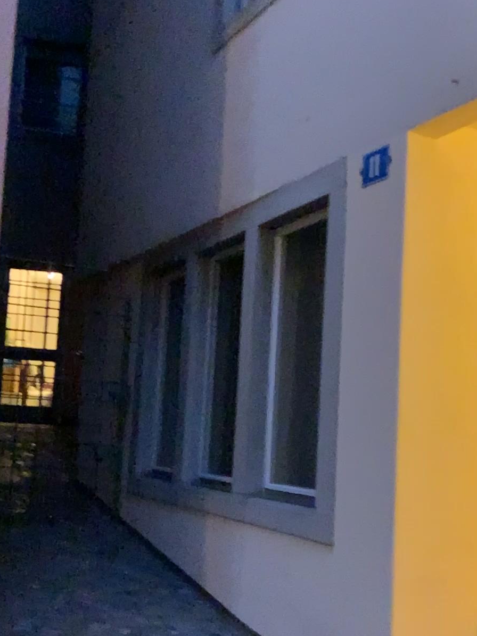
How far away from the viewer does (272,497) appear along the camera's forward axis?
4.52 meters

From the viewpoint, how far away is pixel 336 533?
379cm

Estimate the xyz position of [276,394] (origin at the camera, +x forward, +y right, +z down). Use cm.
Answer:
(471, 21, 43)

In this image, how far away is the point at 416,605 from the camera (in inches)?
139

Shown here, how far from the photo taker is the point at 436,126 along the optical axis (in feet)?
12.2

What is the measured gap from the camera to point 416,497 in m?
3.59

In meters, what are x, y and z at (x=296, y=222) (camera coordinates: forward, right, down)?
(4.62, 0.32, -0.52)

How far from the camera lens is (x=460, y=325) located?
3.84m

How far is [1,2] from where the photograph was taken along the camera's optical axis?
14.8 feet

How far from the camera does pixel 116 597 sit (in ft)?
16.2

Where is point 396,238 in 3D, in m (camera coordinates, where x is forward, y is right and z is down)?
(3.71, 0.69, -0.35)

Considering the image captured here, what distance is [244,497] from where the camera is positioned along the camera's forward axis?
4.75m
